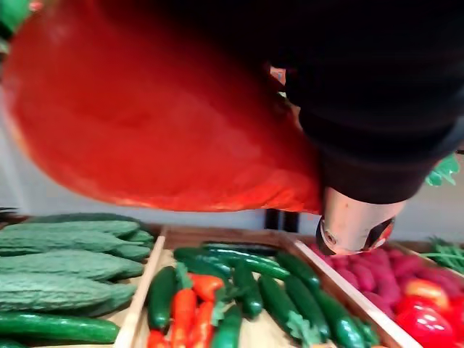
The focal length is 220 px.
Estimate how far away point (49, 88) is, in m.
0.07
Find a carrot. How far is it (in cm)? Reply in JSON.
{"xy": [206, 284], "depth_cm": 39.2}
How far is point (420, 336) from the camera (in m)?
0.31
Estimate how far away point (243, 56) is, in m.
0.07
